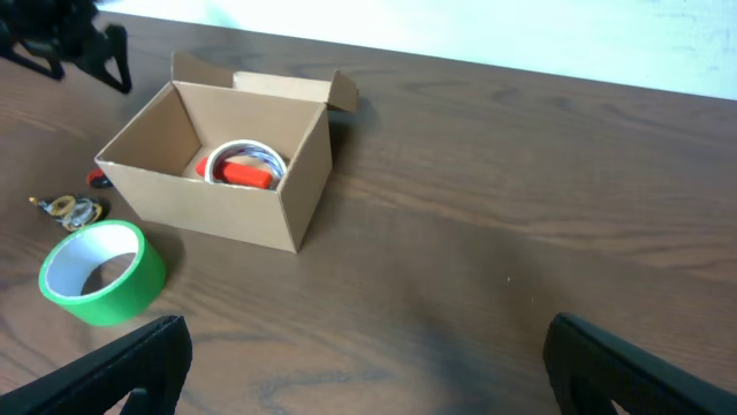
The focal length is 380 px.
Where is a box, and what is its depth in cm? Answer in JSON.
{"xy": [219, 105], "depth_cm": 44.3}
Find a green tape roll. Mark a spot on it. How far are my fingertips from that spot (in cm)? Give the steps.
Where the fingertips would meet: pixel (364, 343), depth ≈ 9.5 cm
Green tape roll: pixel (111, 238), depth ≈ 37.8 cm
Ahead = object depth - fingertip depth = 37.8 - 9.5 = 28.3 cm
Right of the fingertips ≈ -25.9 cm
Down from the fingertips ≈ -0.2 cm
Straight-line distance = √(ahead² + right² + down²) = √(28.3² + (-25.9)² + (-0.2)²) = 38.4 cm
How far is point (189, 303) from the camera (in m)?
0.364
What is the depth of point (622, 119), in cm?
53.8
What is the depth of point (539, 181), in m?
0.462
